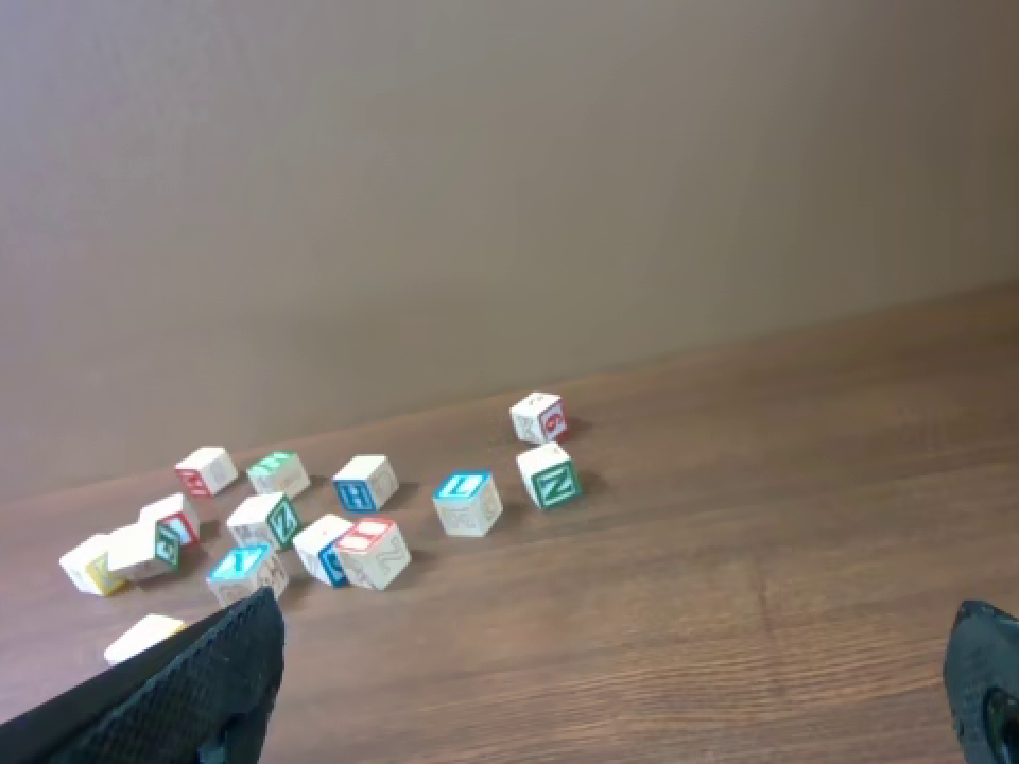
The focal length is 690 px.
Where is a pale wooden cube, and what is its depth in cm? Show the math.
Location: (374, 552)
Edge pixels: (347, 578), (396, 528)
Apparent size = √((396 - 347)² + (578 - 528)²) = 70 px
Real size ≈ 4.3 cm
Distance from the camera = focal length · real size / apparent size = 690 · 4.3 / 70 = 42.4 cm
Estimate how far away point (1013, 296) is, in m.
0.60
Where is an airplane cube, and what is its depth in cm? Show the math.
Location: (364, 480)
Edge pixels: (338, 497), (391, 471)
Apparent size = √((391 - 338)² + (497 - 471)²) = 59 px
Real size ≈ 4.1 cm
Distance from the camera = focal length · real size / apparent size = 690 · 4.1 / 59 = 47.9 cm
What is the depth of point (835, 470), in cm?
42.7
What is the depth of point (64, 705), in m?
0.06
